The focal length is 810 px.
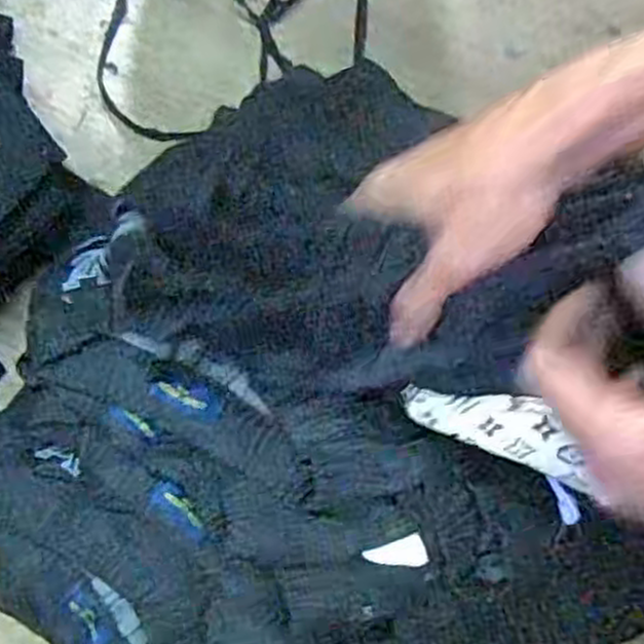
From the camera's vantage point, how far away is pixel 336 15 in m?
1.093

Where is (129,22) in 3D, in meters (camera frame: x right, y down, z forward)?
(-0.251, -0.379, 1.030)

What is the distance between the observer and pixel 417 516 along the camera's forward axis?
20.20 inches

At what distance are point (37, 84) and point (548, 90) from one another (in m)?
0.801

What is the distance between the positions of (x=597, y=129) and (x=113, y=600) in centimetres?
40.9

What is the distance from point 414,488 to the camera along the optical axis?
0.512 meters

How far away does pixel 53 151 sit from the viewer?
2.914 ft

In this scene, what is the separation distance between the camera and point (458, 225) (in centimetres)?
37.7

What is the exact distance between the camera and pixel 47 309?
0.523 m

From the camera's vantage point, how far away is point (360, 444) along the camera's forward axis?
49.5 cm

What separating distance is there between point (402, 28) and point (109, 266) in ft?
2.375

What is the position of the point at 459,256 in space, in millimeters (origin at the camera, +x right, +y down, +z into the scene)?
(57, -28, 383)

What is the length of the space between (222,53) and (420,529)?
0.741 meters

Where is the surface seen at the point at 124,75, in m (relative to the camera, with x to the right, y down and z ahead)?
(-0.255, -0.311, 1.019)

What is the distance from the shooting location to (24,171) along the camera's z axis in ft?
2.815

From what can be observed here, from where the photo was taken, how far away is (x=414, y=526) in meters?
0.509
